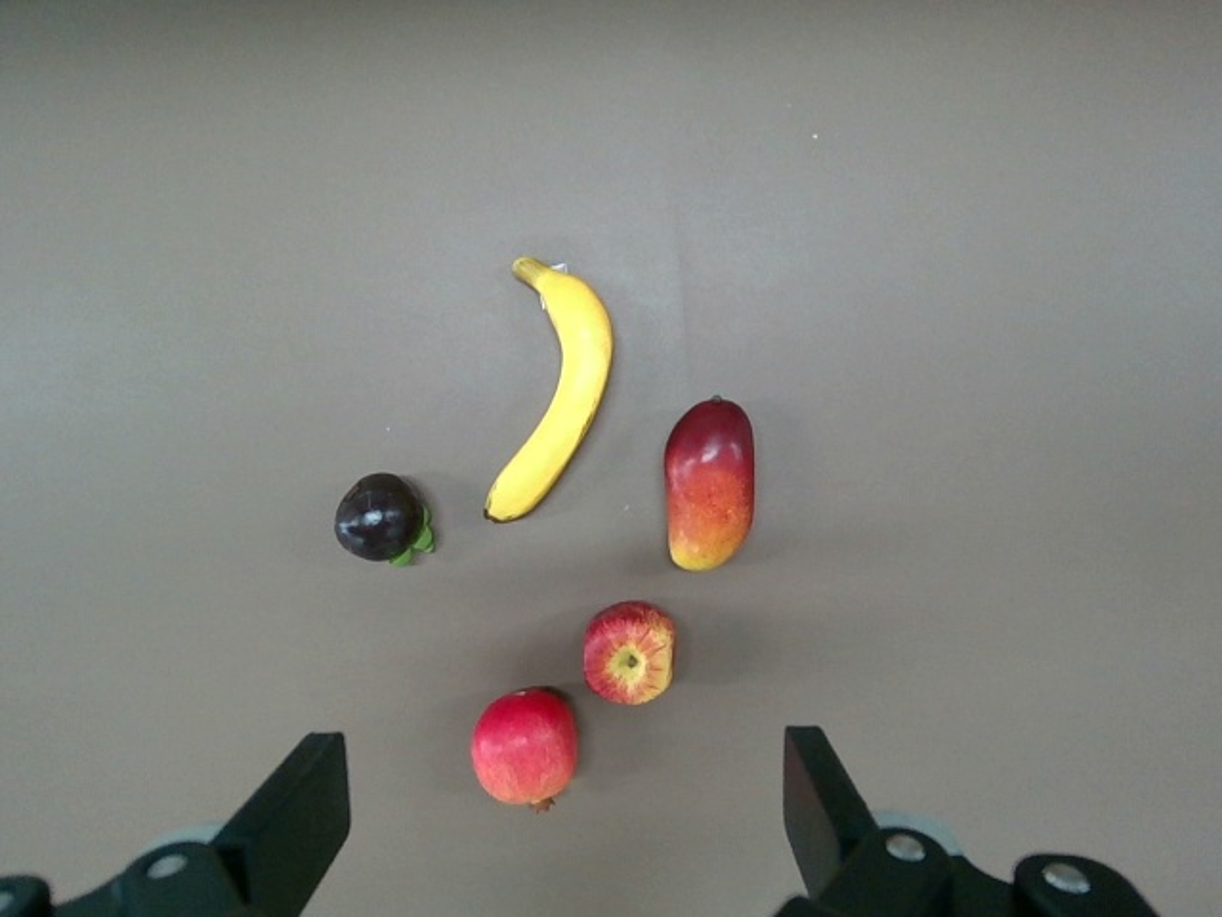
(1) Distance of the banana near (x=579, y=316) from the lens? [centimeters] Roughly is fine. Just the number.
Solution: 52
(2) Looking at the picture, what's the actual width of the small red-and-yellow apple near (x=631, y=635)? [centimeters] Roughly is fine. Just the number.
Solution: 6
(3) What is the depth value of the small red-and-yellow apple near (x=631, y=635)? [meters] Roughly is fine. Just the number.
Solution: 0.51
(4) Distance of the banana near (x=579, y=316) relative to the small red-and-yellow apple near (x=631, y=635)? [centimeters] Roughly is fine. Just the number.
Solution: 22
